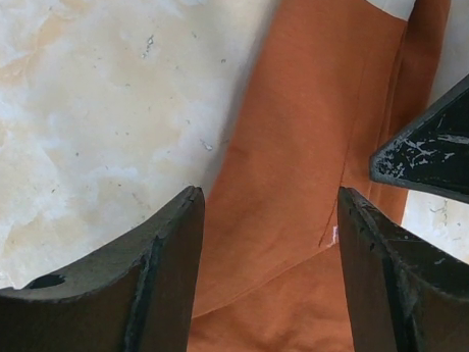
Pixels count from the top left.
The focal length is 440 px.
(1) How far to the side of the end effector does the orange cloth near (339, 90) lie in metres? Roughly is fine.
Solution: right 0.03
(2) How far past the fingertips, in the pointing direction, is the orange cloth near (339, 90) in metres? Roughly is fine. Leave out the unit.
Solution: 0.07
